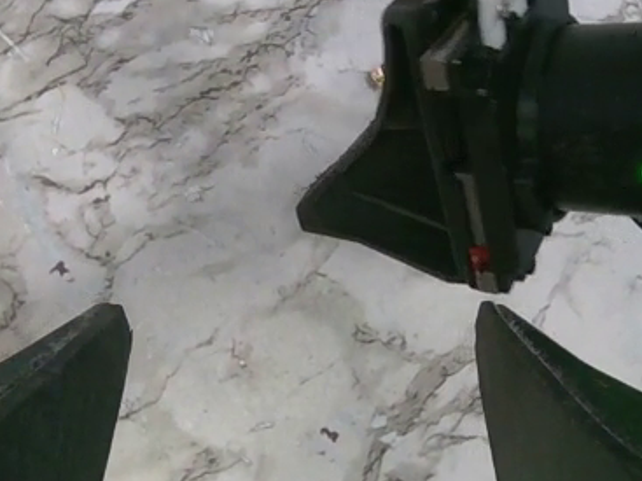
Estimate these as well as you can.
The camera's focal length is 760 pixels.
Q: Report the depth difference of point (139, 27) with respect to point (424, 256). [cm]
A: 4.1
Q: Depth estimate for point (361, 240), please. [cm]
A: 29.3
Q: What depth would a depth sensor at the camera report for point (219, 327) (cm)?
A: 32.1
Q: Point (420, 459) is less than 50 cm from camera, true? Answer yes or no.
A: yes
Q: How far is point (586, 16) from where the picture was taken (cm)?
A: 43.4
